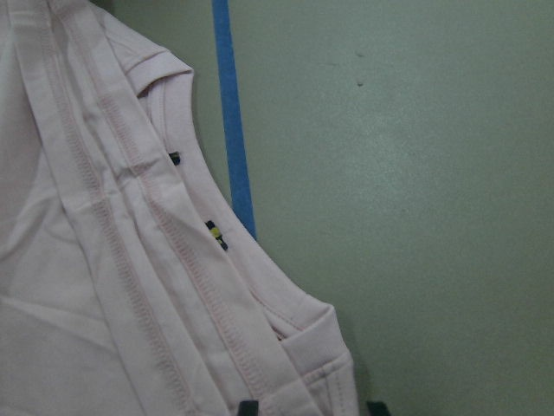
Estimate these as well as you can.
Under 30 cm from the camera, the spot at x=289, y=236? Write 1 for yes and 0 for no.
1
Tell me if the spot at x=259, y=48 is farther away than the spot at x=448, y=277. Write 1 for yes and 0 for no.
1
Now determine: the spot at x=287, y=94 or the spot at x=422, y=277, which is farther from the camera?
the spot at x=287, y=94
